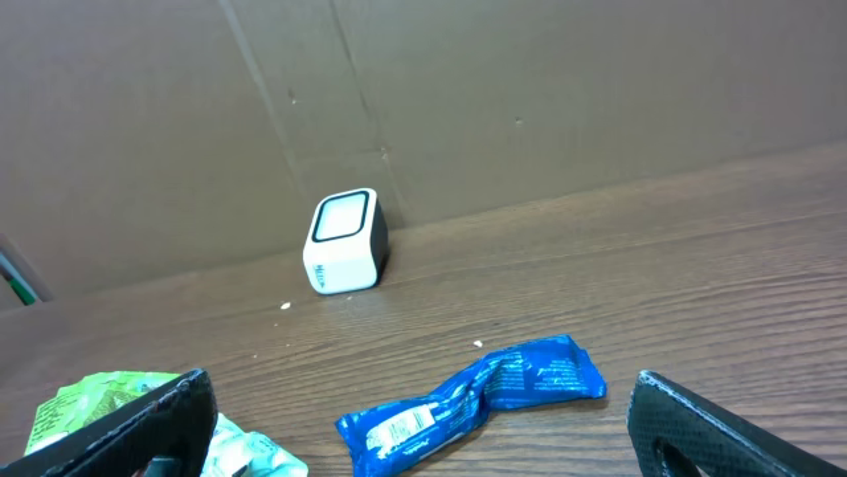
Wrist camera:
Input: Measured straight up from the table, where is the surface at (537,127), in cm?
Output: ~10.3 cm.
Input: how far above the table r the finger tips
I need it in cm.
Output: ~18.6 cm.
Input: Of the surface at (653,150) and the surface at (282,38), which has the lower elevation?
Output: The surface at (653,150).
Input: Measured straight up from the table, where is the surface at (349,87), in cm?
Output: ~21.8 cm.
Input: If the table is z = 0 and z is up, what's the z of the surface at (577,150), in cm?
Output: ~5.9 cm.
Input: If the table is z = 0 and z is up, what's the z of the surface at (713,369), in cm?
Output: ~0.0 cm.
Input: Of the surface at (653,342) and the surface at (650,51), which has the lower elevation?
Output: The surface at (653,342).
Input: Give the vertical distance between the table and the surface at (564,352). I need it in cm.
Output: ~2.6 cm.
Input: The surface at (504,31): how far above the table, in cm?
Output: ~22.9 cm.
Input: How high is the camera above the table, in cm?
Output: ~25.5 cm.
